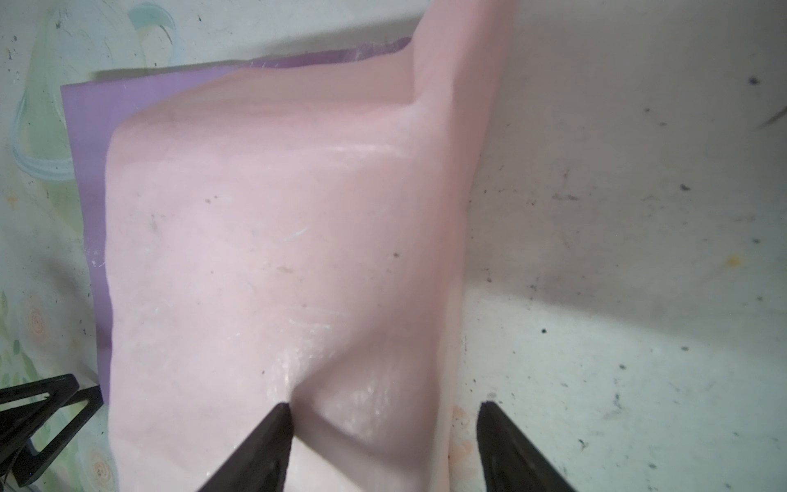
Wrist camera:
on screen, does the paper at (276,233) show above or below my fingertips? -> above
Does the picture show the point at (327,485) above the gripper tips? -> no
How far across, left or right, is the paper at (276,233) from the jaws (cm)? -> 3.2 left
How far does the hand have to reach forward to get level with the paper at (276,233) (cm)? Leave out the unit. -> 1.8
